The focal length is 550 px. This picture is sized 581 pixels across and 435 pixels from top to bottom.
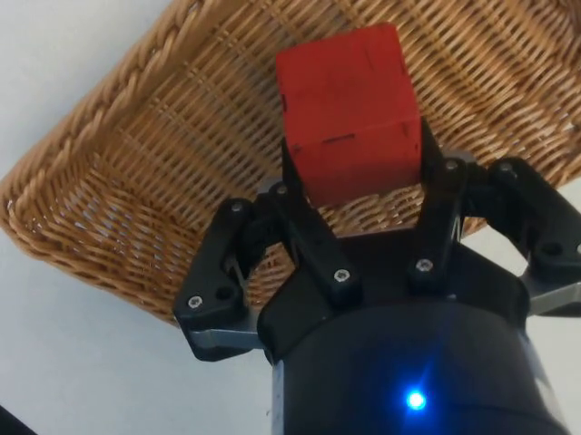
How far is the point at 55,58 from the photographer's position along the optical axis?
29.0 cm

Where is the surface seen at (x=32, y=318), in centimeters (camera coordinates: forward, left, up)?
(43.3, 20.2, -7.1)

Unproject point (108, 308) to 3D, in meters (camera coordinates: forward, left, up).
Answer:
(0.428, 0.142, -0.063)

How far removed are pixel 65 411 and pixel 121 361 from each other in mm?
105

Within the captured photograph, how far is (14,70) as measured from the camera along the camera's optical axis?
0.294m

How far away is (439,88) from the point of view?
29.4cm

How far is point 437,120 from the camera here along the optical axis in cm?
30.7

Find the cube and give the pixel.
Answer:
(349,109)

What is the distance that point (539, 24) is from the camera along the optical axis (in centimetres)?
27.6

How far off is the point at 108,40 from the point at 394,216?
18.8 cm

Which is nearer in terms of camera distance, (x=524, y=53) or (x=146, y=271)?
(x=524, y=53)

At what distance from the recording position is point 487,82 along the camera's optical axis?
29.1cm

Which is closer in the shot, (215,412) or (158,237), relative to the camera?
(158,237)

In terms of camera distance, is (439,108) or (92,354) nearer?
(439,108)

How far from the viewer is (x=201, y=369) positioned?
48.8 centimetres

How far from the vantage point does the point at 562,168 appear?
0.900 feet

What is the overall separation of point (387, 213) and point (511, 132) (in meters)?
0.083

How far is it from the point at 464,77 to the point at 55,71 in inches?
8.47
